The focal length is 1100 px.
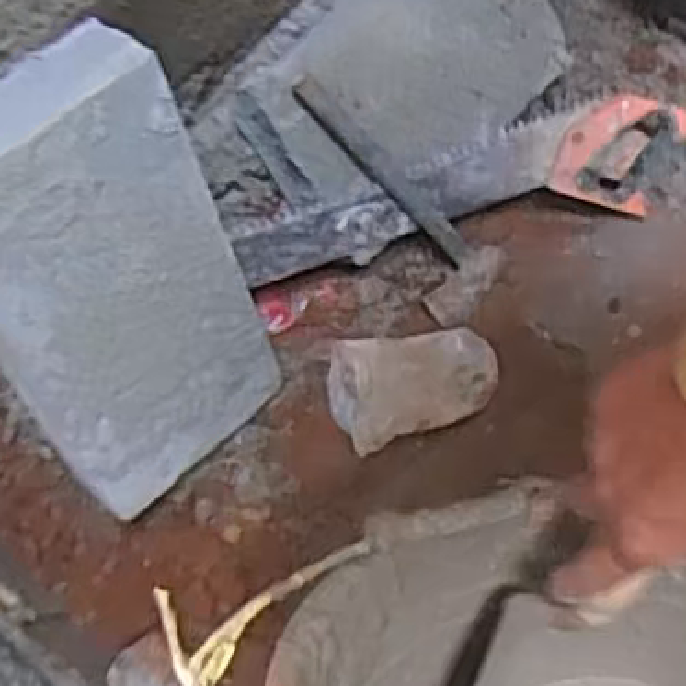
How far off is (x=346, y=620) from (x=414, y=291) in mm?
596

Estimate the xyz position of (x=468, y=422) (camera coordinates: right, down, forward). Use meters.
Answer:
(0.120, 0.076, 1.042)

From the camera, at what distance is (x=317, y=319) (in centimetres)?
109.0

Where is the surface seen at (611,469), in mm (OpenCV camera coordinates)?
(109, 52, 440)

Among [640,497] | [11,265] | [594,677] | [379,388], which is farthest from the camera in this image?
[379,388]

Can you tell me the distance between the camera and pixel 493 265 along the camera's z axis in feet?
3.476

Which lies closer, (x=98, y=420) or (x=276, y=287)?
(x=98, y=420)

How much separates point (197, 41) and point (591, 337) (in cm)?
46.4

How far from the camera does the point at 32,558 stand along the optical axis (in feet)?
3.720

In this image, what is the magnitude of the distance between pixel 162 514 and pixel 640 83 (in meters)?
0.663

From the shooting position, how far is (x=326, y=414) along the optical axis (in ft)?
3.451

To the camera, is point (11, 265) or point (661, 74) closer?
point (11, 265)

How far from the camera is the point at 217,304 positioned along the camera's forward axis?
93.8cm

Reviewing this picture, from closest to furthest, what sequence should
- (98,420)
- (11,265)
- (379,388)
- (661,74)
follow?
(11,265) → (98,420) → (379,388) → (661,74)

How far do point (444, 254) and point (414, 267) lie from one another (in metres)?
0.033

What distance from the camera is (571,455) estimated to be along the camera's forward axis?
106.7 cm

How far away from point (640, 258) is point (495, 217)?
0.530 feet

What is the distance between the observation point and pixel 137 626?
3.351ft

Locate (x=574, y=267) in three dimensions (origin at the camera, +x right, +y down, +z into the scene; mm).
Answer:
(234, -76, 1096)

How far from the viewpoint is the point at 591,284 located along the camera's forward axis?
109.5cm

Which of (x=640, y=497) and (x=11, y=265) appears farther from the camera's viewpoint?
(x=11, y=265)

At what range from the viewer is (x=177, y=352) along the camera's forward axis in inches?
36.36

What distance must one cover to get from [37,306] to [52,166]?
105 millimetres
